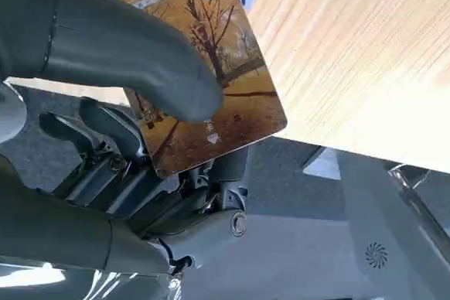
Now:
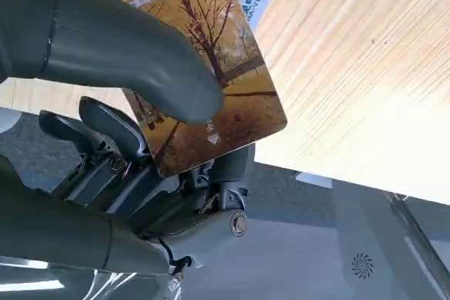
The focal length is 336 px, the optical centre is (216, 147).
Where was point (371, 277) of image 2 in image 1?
[386, 266]
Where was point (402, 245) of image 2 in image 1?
[415, 232]
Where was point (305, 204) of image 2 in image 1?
[314, 198]
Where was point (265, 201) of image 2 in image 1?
[273, 196]
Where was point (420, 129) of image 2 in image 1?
[434, 93]
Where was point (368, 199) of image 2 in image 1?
[378, 188]
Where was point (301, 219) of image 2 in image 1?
[310, 213]
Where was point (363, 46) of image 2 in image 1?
[373, 1]
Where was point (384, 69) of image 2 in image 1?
[396, 26]
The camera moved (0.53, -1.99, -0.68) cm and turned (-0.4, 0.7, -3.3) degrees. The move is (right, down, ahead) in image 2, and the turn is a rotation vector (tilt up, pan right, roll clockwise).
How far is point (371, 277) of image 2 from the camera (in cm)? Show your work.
In image 1: (386, 266)
Lens distortion: small
Corrected for the turn = (386, 266) rotated by (0.4, -0.7, 3.3) degrees = (373, 272)
Disparity in y = 272 - 277 = -5 px, too small to triangulate
Depth ≈ 119.0 cm
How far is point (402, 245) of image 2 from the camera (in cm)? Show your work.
In image 1: (415, 232)
Lens distortion: small
Corrected for the turn = (415, 232) rotated by (0.4, -0.7, 3.3) degrees = (404, 240)
Disparity in y = 240 - 245 = -5 px, too small to triangulate
Depth ≈ 128.4 cm
